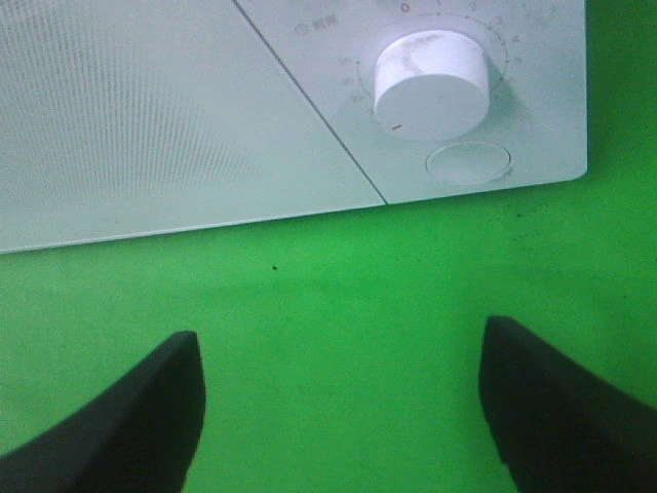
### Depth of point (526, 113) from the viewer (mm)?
178

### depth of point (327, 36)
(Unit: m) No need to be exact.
0.15

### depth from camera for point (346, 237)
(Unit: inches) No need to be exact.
11

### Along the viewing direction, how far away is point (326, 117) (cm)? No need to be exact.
18

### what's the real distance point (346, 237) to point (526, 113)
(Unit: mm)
120

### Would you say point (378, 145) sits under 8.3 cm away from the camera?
no

